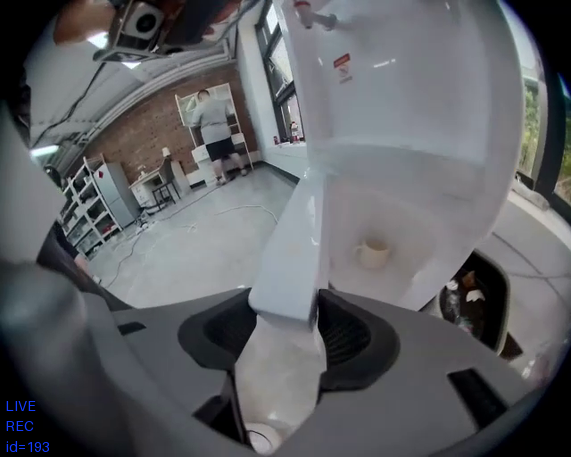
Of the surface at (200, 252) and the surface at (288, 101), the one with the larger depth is the surface at (288, 101).
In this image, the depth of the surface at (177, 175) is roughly 2.28 meters.
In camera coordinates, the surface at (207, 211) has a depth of 1.32 meters.
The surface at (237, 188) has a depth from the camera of 1.73 meters.
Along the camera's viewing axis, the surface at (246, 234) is 0.86 meters out.
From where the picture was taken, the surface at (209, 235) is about 0.94 meters away.
